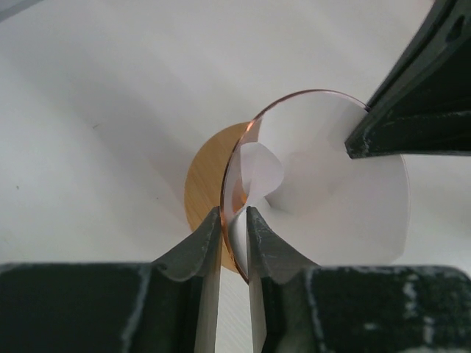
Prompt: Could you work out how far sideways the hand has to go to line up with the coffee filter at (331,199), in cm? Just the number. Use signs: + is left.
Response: -6.3

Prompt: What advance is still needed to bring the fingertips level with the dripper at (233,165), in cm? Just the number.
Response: 1.6

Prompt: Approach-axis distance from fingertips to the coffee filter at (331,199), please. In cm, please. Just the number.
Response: 2.4

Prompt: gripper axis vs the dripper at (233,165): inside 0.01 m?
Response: no

